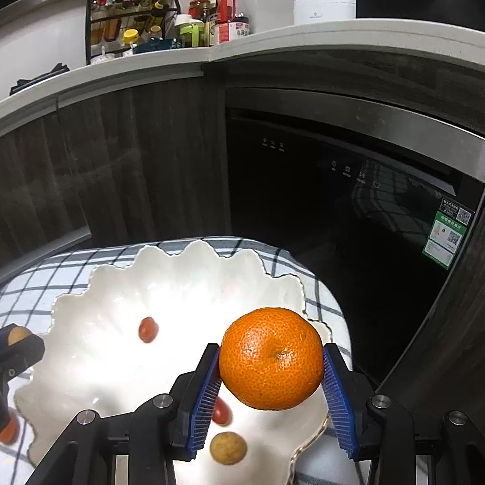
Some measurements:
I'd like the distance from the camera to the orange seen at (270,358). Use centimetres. 10 cm
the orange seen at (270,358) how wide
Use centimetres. 4 cm
